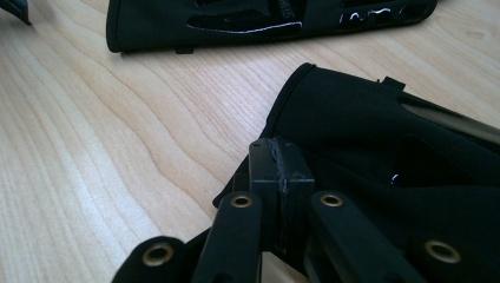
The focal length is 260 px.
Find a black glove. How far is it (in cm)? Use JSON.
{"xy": [150, 24], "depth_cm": 14.9}
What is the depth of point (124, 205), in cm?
11.3
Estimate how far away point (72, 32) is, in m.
0.17
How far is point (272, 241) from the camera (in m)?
0.08
